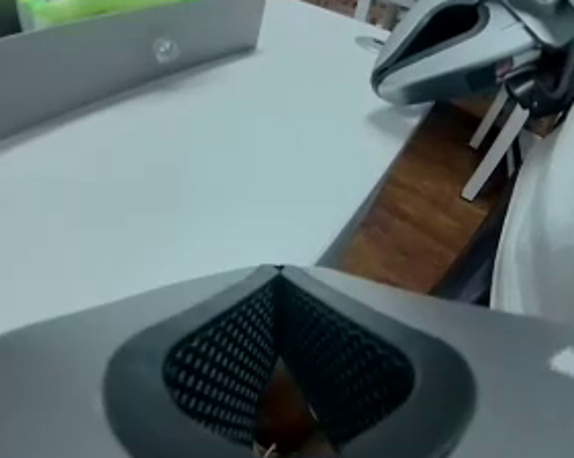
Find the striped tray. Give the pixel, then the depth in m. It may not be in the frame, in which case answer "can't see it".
can't see it
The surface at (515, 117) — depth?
~1.031 m
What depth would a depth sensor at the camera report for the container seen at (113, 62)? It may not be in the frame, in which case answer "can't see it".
~0.156 m
